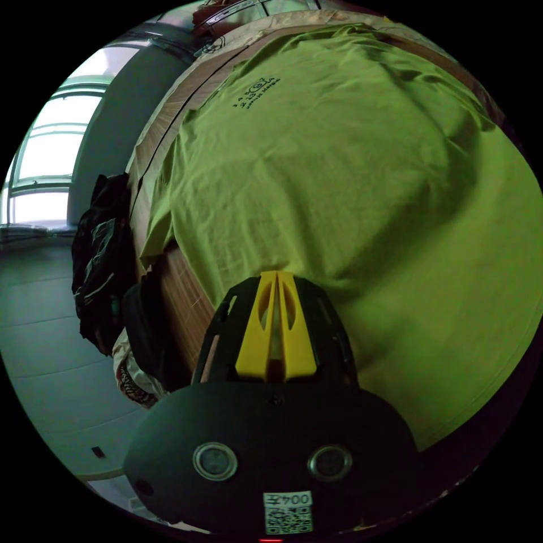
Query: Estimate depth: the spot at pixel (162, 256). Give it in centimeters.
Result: 42.4 centimetres
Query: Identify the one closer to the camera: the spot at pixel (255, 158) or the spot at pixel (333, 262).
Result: The spot at pixel (333, 262)
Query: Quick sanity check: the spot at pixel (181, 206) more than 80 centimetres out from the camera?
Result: No
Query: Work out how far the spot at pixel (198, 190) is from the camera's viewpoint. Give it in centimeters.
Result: 31.5 centimetres
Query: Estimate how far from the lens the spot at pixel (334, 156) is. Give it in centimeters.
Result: 16.8 centimetres
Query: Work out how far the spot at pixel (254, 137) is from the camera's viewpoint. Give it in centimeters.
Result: 23.2 centimetres
